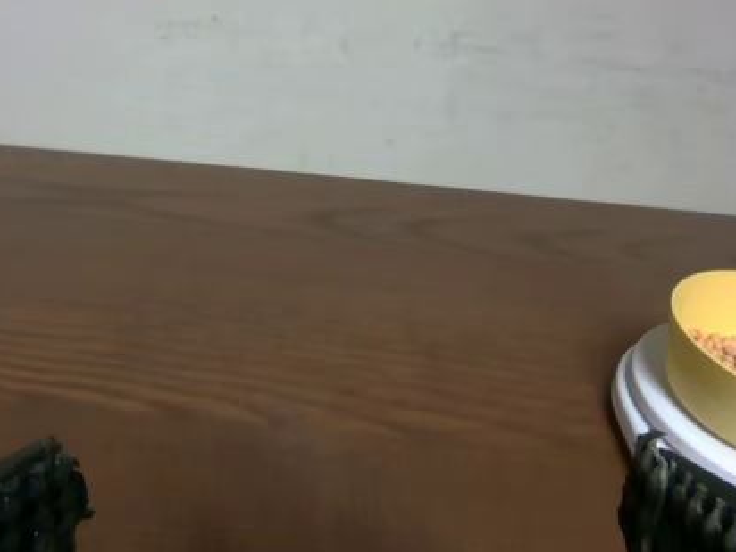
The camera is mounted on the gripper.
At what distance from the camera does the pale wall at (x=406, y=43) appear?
54.3 centimetres

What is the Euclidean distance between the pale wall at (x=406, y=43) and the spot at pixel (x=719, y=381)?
40.3 centimetres

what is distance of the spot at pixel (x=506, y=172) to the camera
60.8 centimetres

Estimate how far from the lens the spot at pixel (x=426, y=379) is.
35.7 centimetres

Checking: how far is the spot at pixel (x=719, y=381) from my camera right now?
26.8 centimetres

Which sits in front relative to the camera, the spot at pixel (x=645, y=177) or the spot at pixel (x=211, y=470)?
the spot at pixel (x=211, y=470)

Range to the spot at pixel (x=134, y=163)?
58.5 centimetres

